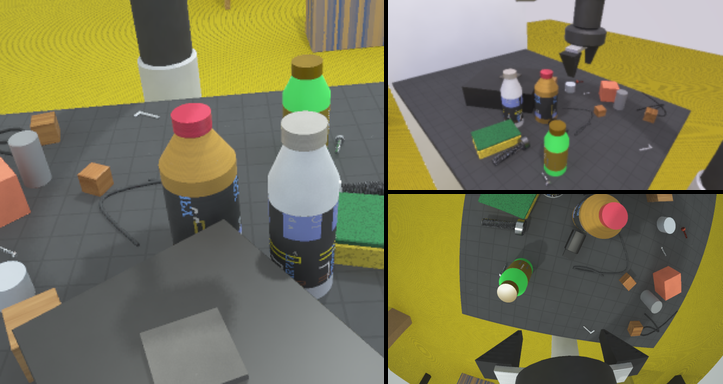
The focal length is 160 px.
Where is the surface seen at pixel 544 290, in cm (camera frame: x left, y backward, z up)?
(2.4, -33.5, -0.3)

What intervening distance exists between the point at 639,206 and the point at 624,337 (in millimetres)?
338

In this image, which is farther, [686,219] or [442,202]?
[442,202]

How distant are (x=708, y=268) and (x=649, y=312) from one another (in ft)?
5.340

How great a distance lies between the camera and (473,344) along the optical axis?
1.486m

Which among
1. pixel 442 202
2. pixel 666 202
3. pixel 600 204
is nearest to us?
pixel 600 204

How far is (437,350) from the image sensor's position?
1.590m

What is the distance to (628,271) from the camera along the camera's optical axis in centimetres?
31.5

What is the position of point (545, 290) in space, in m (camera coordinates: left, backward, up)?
(0.020, -0.335, -0.003)

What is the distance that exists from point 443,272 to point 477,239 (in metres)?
1.178

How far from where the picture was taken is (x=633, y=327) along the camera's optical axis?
351 mm

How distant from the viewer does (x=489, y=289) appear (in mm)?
332

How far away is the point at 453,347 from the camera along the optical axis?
1.535 metres

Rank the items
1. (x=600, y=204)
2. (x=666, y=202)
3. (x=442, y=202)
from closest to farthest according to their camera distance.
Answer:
(x=600, y=204) < (x=666, y=202) < (x=442, y=202)

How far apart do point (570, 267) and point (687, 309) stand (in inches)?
70.37

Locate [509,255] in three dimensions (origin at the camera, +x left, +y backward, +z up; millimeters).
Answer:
(93, -300, 69)

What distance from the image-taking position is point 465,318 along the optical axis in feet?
4.362

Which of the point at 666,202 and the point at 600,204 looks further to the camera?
the point at 666,202

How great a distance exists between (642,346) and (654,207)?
398mm

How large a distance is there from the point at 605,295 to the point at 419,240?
1.552 m

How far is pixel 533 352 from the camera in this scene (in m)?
1.511

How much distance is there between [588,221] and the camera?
0.577 feet
